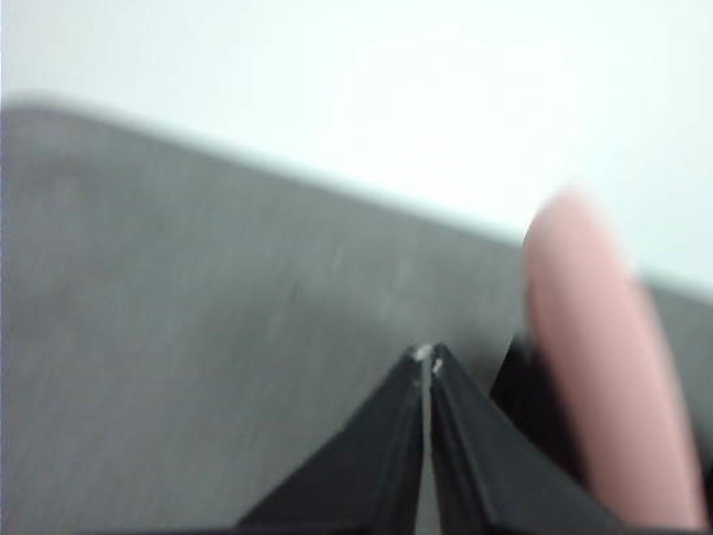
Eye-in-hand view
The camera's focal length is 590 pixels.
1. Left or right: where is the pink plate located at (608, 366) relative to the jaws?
right
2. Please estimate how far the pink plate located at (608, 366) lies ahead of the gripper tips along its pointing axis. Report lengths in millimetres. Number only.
92
